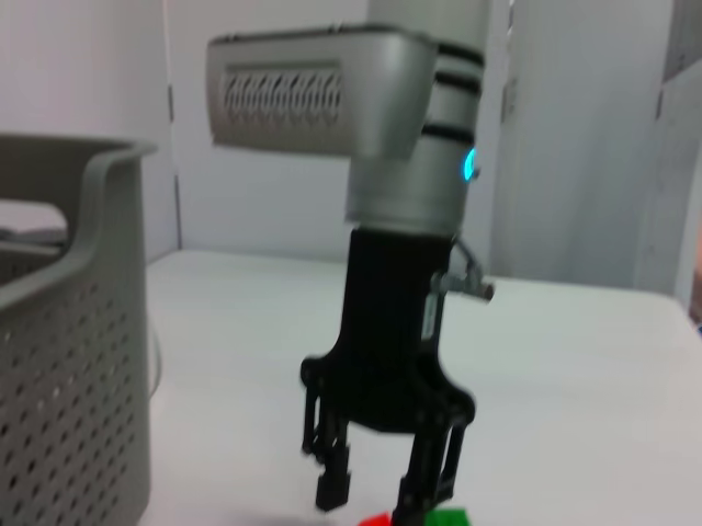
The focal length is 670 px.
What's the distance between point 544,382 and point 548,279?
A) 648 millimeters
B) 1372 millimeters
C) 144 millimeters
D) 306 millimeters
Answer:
D)
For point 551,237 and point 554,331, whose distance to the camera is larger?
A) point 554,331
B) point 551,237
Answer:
B)
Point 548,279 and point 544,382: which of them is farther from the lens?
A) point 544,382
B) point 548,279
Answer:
B)
